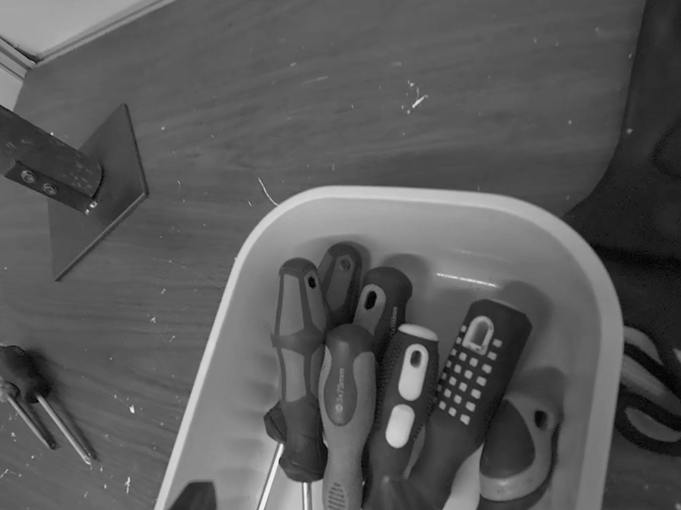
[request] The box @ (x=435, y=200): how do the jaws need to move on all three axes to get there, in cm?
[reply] Right: 5.8 cm, up: 4.0 cm, forward: 10.2 cm
